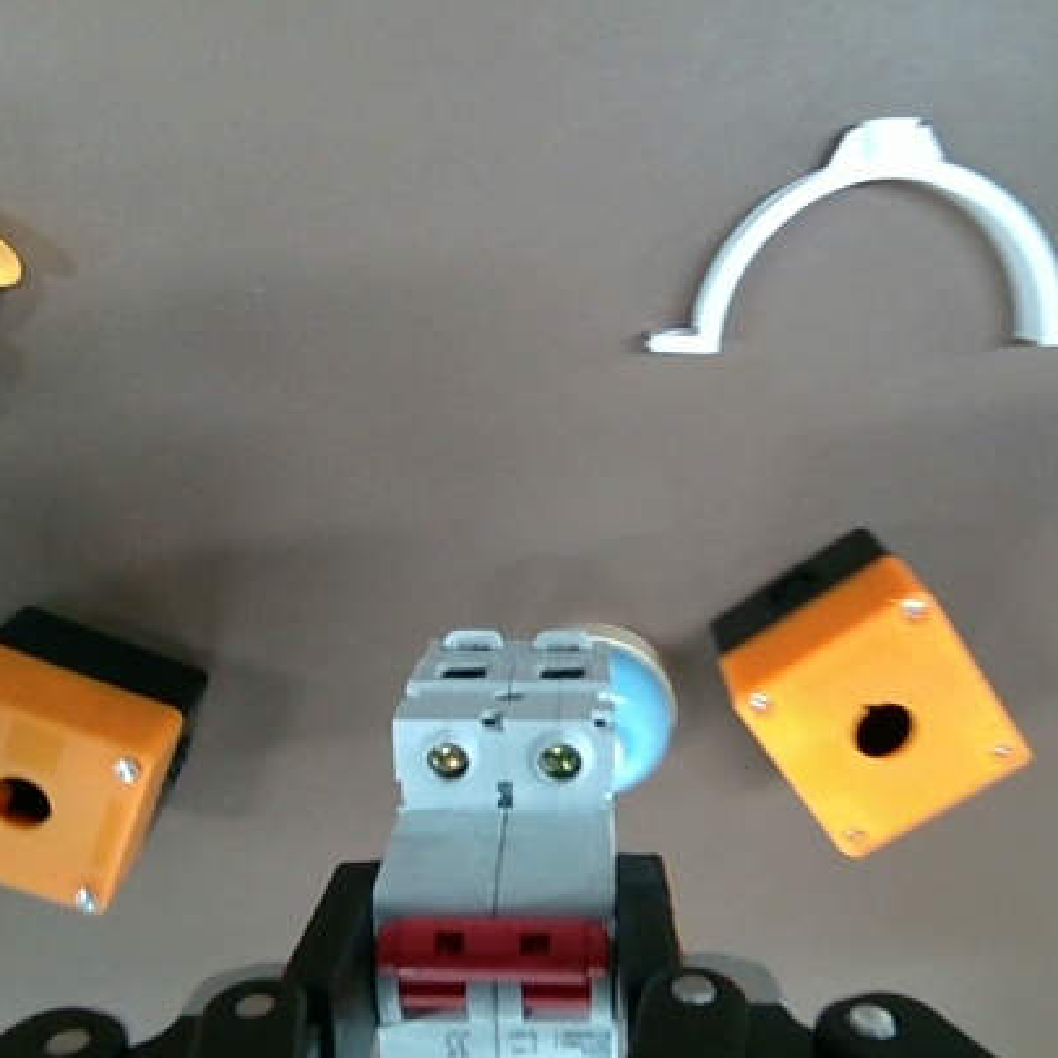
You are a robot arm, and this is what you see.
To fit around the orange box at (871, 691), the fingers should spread 7.4 centimeters.
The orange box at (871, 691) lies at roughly 33.1 centimeters from the camera.
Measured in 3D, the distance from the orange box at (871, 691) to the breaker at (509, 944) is 22.1 centimeters.
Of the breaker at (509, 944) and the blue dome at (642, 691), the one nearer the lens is the breaker.
